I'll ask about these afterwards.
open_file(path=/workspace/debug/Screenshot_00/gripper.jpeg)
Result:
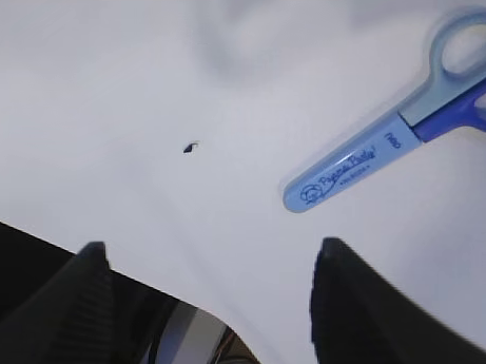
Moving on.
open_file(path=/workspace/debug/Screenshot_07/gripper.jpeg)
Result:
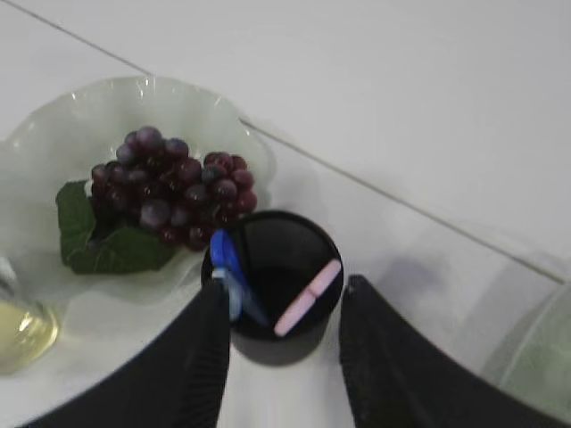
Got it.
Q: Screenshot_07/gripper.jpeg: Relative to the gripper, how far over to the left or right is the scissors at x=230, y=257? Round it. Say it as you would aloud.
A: Left: three centimetres.
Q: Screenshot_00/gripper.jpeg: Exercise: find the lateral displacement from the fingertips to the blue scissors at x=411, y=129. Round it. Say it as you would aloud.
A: Right: nine centimetres.
